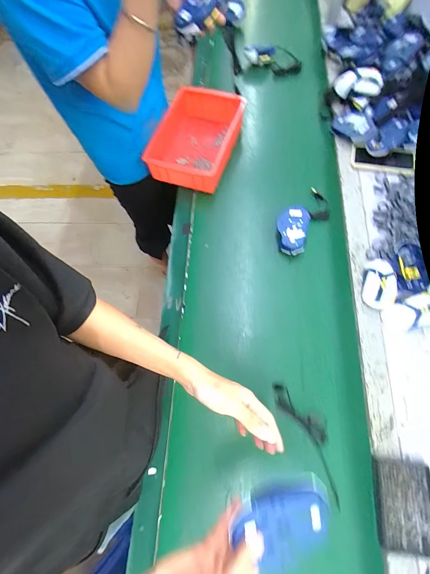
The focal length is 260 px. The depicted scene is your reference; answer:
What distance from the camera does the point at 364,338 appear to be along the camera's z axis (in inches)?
22.36

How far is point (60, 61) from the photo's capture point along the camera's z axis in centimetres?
44.5

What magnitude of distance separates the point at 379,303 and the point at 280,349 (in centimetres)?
24.1

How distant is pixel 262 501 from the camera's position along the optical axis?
0.986 feet

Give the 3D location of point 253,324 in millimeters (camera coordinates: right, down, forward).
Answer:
(89, 87, 605)

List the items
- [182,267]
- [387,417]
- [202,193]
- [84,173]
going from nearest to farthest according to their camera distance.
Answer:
[387,417] → [182,267] → [202,193] → [84,173]

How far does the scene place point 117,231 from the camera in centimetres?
152.2

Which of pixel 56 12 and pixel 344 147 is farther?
pixel 344 147

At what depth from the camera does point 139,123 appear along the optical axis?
664mm

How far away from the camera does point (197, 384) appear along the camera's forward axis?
0.350 meters

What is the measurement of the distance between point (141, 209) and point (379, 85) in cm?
78.2

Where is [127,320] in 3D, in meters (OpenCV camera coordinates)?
(-0.127, 0.048, 0.379)

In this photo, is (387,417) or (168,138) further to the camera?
(168,138)

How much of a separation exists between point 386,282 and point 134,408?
22.22 inches

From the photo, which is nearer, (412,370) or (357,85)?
(412,370)

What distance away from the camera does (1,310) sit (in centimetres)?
20.9

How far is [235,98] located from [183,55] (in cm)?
179.5

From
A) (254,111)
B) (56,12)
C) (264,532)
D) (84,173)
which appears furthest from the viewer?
(84,173)

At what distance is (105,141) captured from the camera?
65.2 cm

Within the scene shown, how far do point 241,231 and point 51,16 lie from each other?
0.506 meters

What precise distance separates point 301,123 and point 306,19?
2.155 feet

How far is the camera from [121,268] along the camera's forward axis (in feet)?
4.880

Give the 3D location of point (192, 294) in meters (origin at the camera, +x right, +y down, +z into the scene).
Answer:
(-0.057, 0.020, 0.646)
